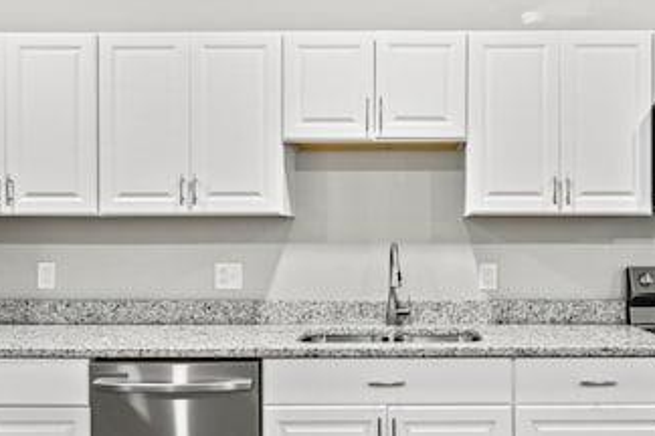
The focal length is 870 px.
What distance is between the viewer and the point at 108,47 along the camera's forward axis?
3.48 m

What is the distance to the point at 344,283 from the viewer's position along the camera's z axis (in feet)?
12.3

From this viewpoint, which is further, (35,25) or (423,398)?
(35,25)

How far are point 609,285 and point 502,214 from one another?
64 cm

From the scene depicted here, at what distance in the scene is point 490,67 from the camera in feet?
10.9

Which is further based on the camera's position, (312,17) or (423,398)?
(312,17)

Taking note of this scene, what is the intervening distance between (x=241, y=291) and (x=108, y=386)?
87cm

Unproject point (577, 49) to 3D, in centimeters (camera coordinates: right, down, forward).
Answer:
(96, -65, 330)

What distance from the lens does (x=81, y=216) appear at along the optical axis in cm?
381

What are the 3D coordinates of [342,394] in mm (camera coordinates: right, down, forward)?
(54, 608, 2994)

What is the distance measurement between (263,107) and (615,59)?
4.50 feet

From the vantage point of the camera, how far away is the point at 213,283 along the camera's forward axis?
12.4 feet

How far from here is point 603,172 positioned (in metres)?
3.29

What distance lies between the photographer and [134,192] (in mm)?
3479

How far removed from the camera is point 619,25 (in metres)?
3.63

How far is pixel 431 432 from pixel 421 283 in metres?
0.87

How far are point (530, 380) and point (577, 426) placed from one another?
8.8 inches

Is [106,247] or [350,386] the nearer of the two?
[350,386]

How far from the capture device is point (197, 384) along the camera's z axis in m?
3.01

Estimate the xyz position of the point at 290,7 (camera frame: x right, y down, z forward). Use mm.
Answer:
(-155, -902, 3776)

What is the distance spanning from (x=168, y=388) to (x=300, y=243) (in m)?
0.98
